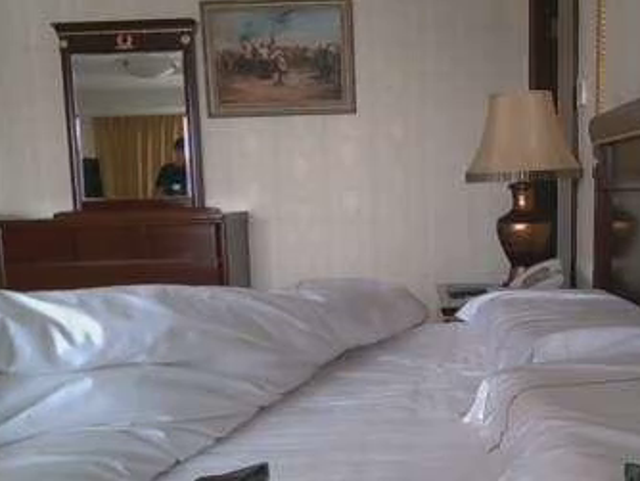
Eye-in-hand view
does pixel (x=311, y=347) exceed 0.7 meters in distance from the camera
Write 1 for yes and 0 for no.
1
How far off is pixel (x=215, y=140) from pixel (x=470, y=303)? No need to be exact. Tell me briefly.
Pixel (x=470, y=303) and pixel (x=215, y=140) sit about 2.4 meters from each other.
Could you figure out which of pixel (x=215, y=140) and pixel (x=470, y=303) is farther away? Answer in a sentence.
Of pixel (x=215, y=140) and pixel (x=470, y=303), the one with the larger depth is pixel (x=215, y=140).
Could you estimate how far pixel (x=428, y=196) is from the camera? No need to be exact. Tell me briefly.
The range from the camera to pixel (x=428, y=196) is 4.1 meters.
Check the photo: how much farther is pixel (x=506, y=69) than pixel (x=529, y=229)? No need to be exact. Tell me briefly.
The range offset of pixel (x=506, y=69) beyond pixel (x=529, y=229) is 1.3 meters.
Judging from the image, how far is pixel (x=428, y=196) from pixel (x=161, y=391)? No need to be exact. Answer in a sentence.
A straight line from pixel (x=428, y=196) to pixel (x=161, y=391) would be 3.1 meters long.
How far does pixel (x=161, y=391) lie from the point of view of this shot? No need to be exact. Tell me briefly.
Judging by eye, pixel (x=161, y=391) is 1.1 meters from the camera.
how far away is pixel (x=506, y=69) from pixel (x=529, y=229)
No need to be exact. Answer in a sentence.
A string stretched from pixel (x=529, y=229) to pixel (x=506, y=69) would measure 1.6 meters.
